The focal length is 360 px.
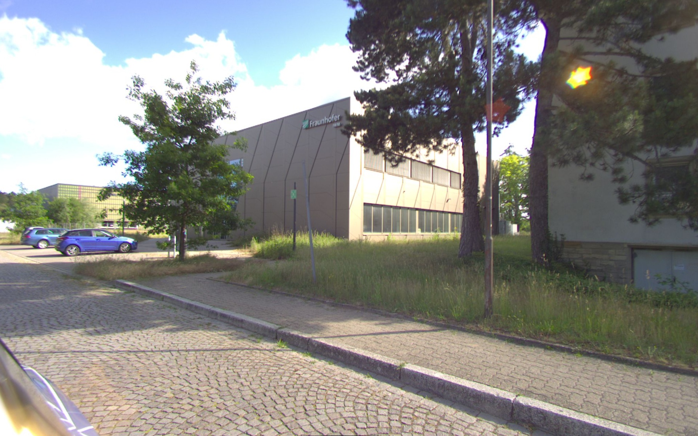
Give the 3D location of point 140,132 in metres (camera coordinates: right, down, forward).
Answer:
(-7.51, -3.03, 13.39)

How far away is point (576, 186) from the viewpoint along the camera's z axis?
615 inches

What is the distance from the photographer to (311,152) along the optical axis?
26.7 metres

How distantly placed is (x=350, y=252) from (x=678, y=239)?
1294 centimetres

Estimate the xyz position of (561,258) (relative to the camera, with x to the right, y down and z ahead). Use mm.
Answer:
(9534, 1760, 15848)

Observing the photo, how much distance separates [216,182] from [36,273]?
23.2 feet

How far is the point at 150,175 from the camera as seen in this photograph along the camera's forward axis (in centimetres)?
1158

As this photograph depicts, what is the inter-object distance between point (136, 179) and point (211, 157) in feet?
8.40

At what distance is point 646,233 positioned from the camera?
46.2ft

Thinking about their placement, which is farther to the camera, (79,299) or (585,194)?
(585,194)

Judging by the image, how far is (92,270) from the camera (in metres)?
12.1

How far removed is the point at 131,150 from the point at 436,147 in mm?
10468

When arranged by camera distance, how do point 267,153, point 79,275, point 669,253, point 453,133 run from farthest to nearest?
1. point 267,153
2. point 669,253
3. point 79,275
4. point 453,133

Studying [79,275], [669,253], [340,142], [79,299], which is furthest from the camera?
[340,142]

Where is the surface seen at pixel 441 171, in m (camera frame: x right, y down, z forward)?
(9.41, -4.19, 34.73)

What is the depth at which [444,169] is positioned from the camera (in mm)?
35034

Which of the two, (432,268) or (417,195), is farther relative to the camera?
(417,195)

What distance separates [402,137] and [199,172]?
835 centimetres

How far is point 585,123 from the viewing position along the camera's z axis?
6.58 meters

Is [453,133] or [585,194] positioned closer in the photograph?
[453,133]

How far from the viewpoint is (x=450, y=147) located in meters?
9.73

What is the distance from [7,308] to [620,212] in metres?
19.1

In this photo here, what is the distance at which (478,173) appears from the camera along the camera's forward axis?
44.1 feet
